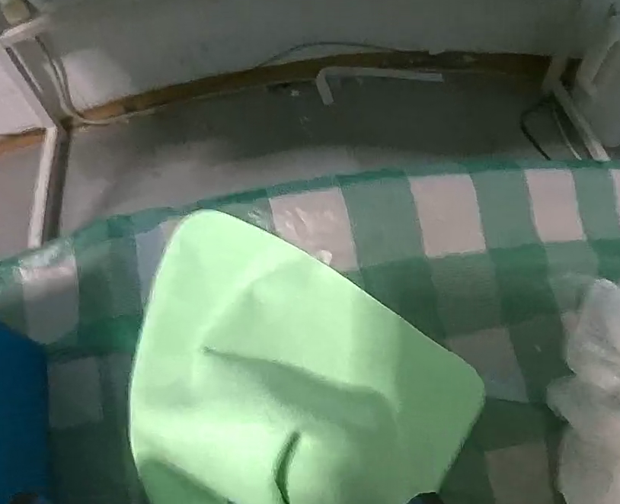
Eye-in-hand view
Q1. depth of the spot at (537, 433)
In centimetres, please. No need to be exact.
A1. It's 17 centimetres away.

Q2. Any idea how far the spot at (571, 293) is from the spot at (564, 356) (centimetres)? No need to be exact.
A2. approx 3 centimetres

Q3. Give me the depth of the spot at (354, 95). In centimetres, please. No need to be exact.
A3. Roughly 78 centimetres.

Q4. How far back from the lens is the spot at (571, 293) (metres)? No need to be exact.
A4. Depth: 0.20 metres.

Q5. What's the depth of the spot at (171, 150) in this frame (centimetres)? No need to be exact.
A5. About 73 centimetres.

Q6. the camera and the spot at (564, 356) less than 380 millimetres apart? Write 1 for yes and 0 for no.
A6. 1

